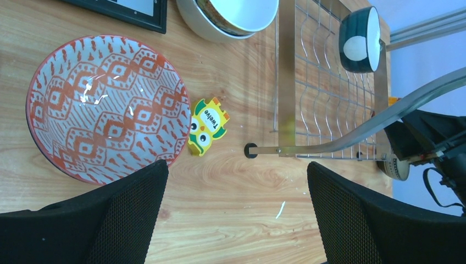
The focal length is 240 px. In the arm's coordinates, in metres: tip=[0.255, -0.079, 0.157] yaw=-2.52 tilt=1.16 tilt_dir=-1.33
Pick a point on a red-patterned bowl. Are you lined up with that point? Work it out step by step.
Red-patterned bowl: at (109, 113)
Spot straight below the gripper: (150, 164)
Gap right in the picture ≈ -0.051 m
Gap up in the picture ≈ 0.045 m
Picture right, in the arm's axes = (cos(yaw), sin(yaw)) = (cos(-2.52), sin(-2.52)) = (-0.813, -0.582)
Picture up, in the arm's axes = (-sin(yaw), cos(yaw)) = (0.582, -0.813)
Move = gap right · picture right + gap up · picture up = -0.051 · (-0.813, -0.582) + 0.045 · (0.582, -0.813) = (0.068, -0.007) m
Target = tip + move = (0.255, -0.079) + (0.068, -0.007) = (0.323, -0.086) m
Length of the move = √(0.068² + (-0.007)²) = 0.068 m
Lined up (within 0.02 m)? 0.068 ≥ 0.02, so no
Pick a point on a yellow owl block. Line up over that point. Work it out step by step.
Yellow owl block: at (209, 118)
Spot straight below the gripper: (150, 164)
Gap right in the picture ≈ 0.063 m
Gap up in the picture ≈ 0.058 m
Picture right, in the arm's axes = (cos(yaw), sin(yaw)) = (cos(-2.52), sin(-2.52)) = (-0.813, -0.582)
Picture up, in the arm's axes = (-sin(yaw), cos(yaw)) = (0.582, -0.813)
Move = gap right · picture right + gap up · picture up = 0.063 · (-0.813, -0.582) + 0.058 · (0.582, -0.813) = (-0.017, -0.084) m
Target = tip + move = (0.255, -0.079) + (-0.017, -0.084) = (0.238, -0.163) m
Length of the move = √((-0.017)² + (-0.084)²) = 0.086 m
Already lined up (within 0.02 m)? 0.086 ≥ 0.02, so no
